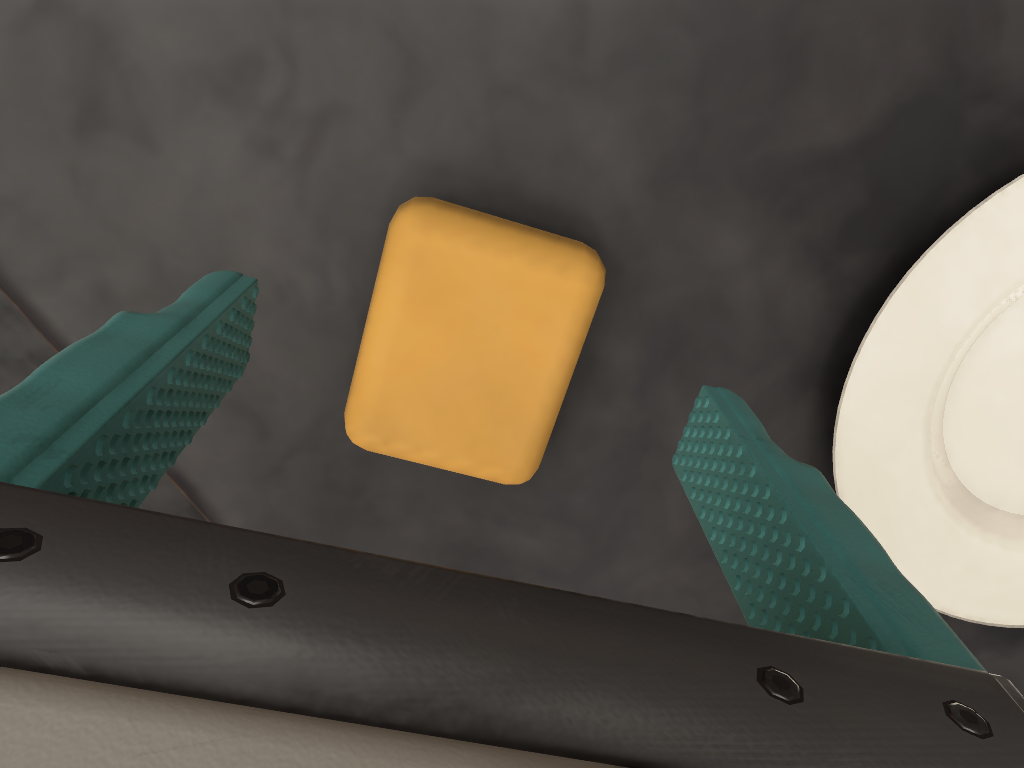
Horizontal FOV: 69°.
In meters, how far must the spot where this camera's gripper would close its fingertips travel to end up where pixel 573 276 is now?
0.085

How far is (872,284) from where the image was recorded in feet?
0.958

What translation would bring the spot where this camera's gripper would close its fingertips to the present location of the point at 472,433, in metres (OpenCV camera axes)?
(-0.006, 0.020, 0.093)

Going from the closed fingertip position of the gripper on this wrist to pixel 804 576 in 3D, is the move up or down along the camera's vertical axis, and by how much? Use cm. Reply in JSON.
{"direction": "down", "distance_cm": 3.4}

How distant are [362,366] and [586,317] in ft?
0.274

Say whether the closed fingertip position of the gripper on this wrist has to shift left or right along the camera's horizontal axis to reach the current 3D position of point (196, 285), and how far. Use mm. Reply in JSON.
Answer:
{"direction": "left", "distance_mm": 59}

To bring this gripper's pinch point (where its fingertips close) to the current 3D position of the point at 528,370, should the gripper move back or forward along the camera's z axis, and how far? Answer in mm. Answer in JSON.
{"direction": "forward", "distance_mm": 84}

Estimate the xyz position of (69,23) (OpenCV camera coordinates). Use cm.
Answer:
(-14.8, -12.0, 24.7)

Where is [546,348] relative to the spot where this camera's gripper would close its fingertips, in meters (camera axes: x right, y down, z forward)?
(0.021, -0.011, 0.081)

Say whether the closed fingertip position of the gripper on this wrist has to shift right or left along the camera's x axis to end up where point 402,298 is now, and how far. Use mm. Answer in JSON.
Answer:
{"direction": "left", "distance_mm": 30}

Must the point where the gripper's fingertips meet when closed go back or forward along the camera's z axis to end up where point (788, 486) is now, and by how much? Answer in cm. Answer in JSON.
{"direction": "back", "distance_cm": 4.2}

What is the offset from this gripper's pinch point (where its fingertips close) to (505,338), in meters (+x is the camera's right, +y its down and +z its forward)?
(0.006, -0.014, 0.079)

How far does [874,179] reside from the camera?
10.87 inches

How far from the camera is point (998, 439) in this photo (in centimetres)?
31.6

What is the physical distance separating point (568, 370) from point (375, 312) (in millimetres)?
73

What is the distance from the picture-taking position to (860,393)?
0.291 m

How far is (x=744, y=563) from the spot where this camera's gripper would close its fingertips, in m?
0.077

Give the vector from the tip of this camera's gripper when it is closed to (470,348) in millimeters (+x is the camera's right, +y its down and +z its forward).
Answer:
(-6, -11, 80)

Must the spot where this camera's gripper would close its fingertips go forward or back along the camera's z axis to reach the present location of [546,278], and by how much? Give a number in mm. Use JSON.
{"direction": "forward", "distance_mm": 71}

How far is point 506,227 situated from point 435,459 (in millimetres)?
92
